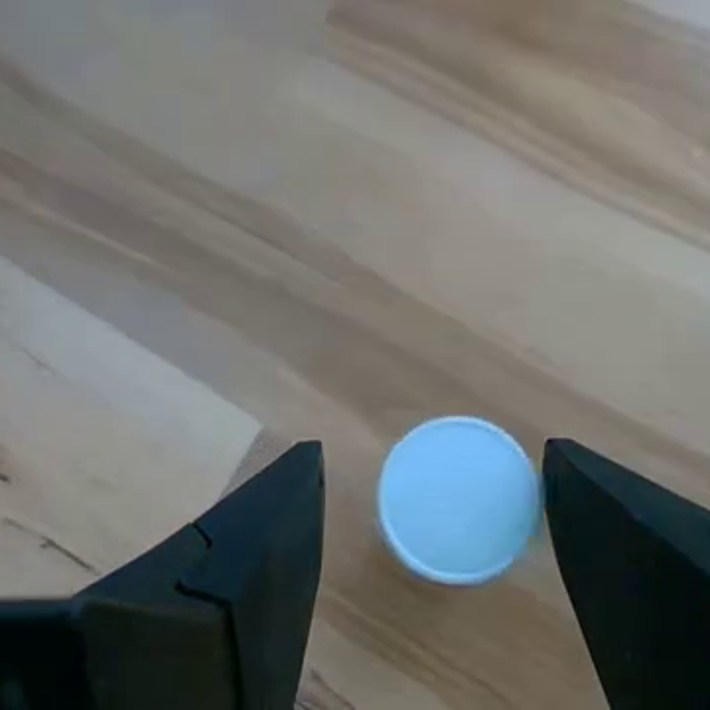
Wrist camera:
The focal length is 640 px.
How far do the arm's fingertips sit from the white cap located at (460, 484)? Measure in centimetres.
Roughly 0.5 cm.
